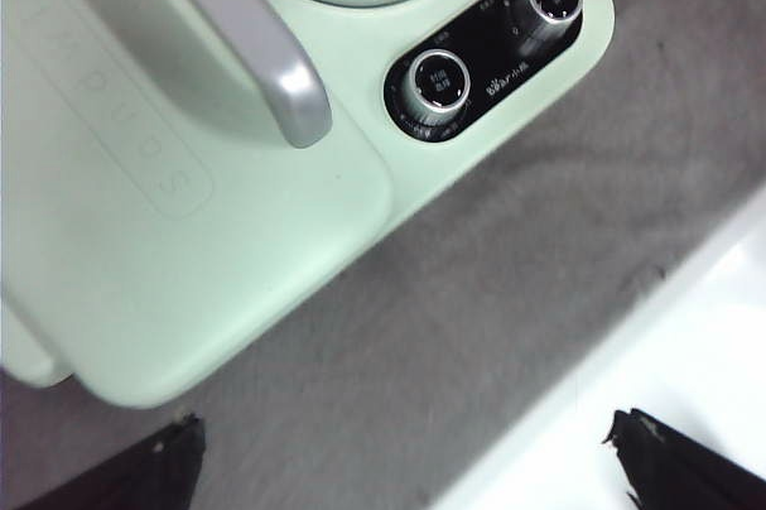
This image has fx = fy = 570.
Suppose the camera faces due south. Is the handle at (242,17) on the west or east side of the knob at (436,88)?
east
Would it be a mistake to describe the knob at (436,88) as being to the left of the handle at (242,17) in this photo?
yes
